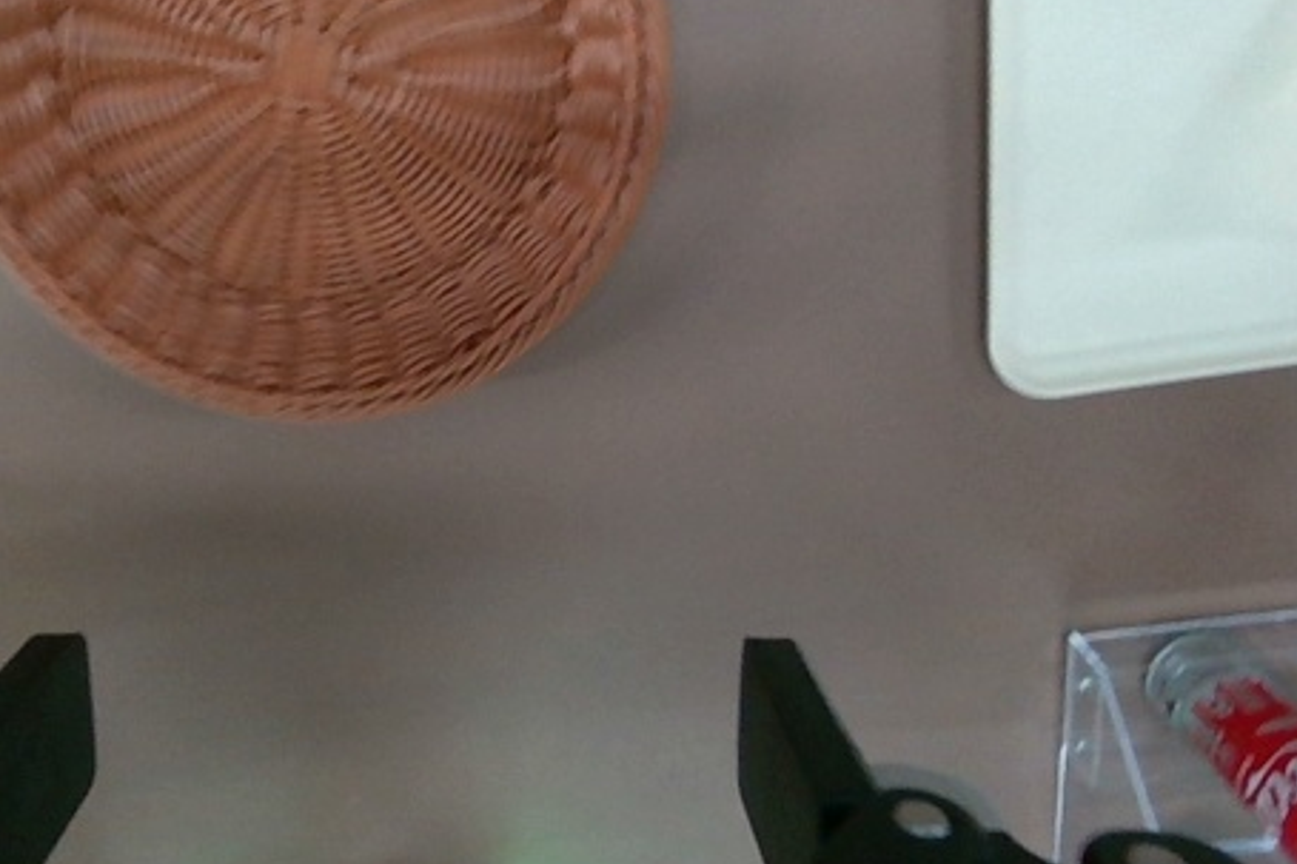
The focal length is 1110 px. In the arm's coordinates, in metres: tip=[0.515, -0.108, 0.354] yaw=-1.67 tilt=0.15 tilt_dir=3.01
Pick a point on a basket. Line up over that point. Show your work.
Basket: at (300, 84)
Where the gripper would land: (477, 177)
Error right in the image ≈ -0.076 m
Error up in the image ≈ 0.042 m
Image right, in the arm's axes = (cos(yaw), sin(yaw)) = (cos(-1.67), sin(-1.67)) = (-0.099, -0.995)
Image up, in the arm's axes = (-sin(yaw), cos(yaw)) = (0.995, -0.099)
Move = error right × image right + error up × image up = -0.076 × (-0.099, -0.995) + 0.042 × (0.995, -0.099) = (0.049, 0.071) m
New position = tip + move = (0.515, -0.108) + (0.049, 0.071) = (0.564, -0.037) m
Distance to move = √(0.049² + 0.071²) = 0.086 m
Lined up before moving (within 0.02 m)? 0.086 ≥ 0.02, so no
